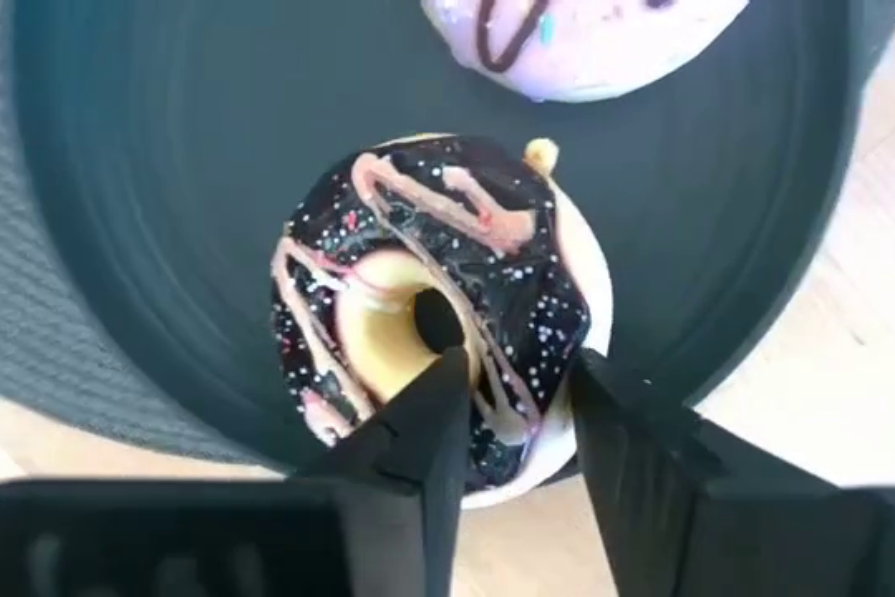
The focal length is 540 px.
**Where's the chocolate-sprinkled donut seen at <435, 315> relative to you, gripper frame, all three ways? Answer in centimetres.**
Move the gripper 1.8cm to the left, 1.0cm up and 1.6cm forward.

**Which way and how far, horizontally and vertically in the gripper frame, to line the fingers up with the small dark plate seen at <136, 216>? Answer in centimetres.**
The sideways and vertical offset from the gripper's axis to the small dark plate seen at <136, 216> is 10.1cm to the left and 2.6cm up.

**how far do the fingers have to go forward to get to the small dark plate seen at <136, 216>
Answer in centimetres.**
Around 4.9cm forward.

